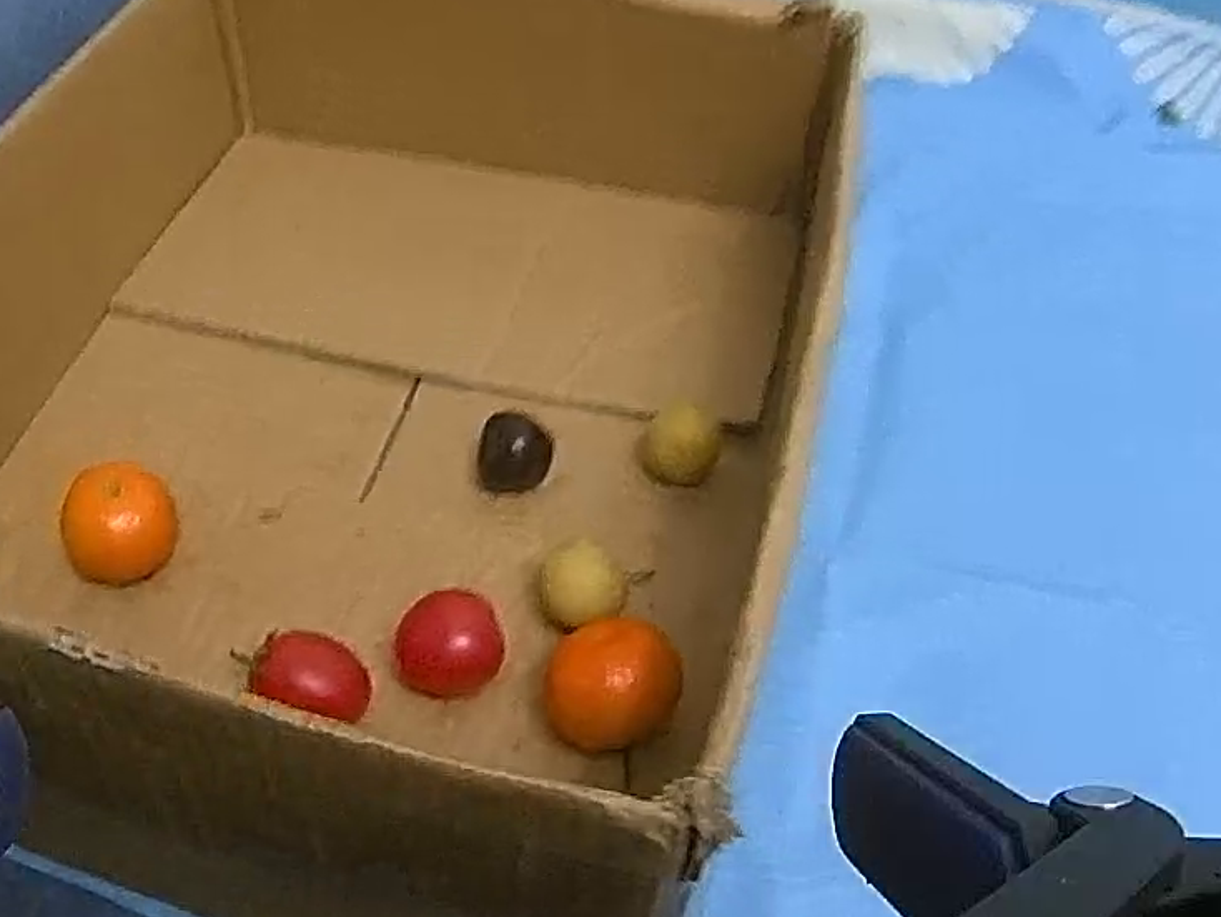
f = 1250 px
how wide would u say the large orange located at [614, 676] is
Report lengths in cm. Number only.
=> 3.7
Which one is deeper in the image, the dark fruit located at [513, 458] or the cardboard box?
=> cardboard box
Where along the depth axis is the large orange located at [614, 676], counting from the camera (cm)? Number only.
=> 32.4
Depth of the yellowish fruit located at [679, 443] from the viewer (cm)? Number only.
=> 40.3
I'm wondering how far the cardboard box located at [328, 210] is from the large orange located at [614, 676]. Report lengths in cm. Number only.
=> 27.4
